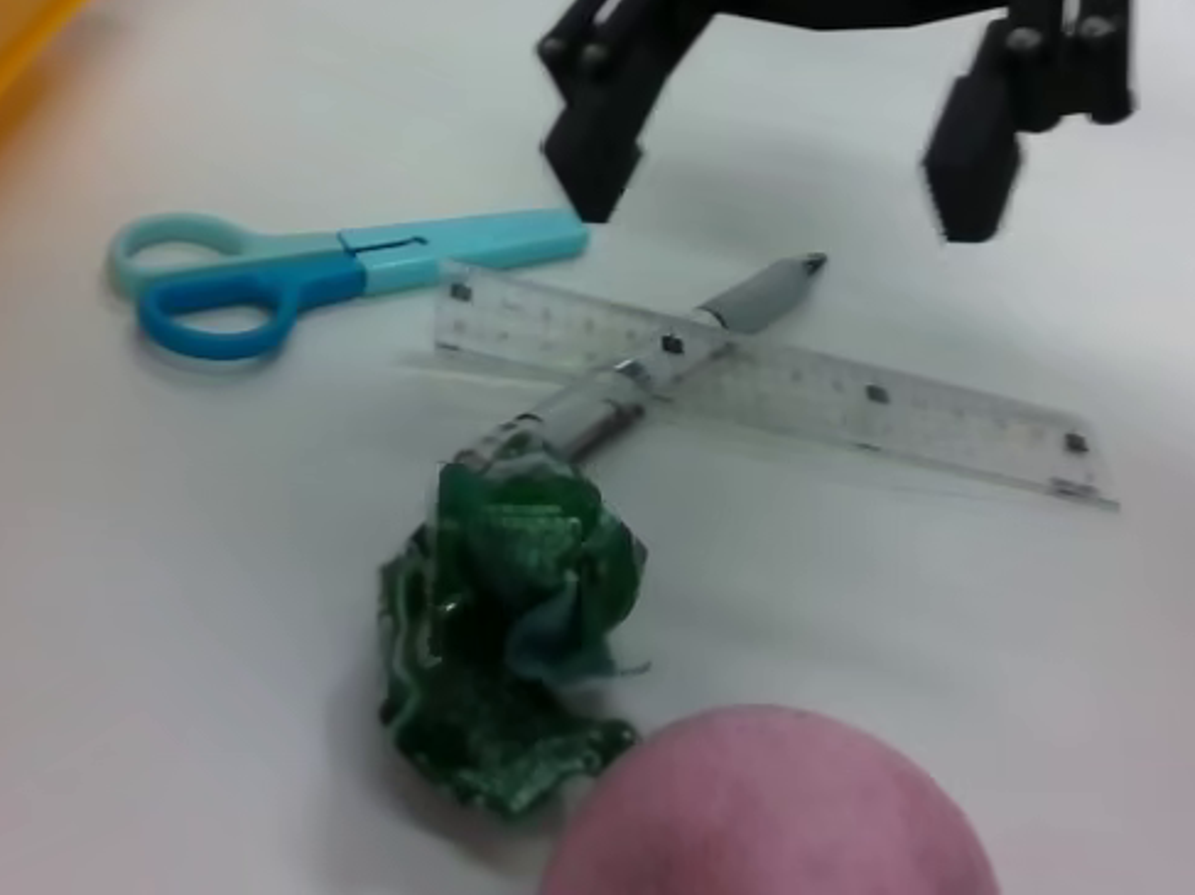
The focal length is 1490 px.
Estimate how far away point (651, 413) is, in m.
0.33
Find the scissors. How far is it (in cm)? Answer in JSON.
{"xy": [285, 275], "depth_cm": 33.8}
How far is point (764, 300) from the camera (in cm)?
37.0
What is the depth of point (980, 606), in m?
0.30
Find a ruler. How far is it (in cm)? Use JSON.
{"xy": [766, 386], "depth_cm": 34.7}
